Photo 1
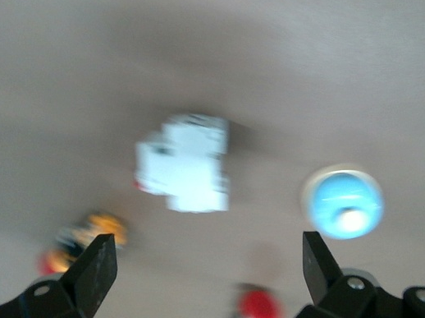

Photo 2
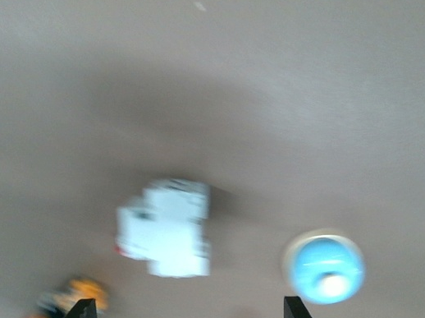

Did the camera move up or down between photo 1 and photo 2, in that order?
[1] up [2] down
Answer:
[1]
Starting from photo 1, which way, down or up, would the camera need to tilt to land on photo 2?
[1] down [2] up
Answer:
[2]
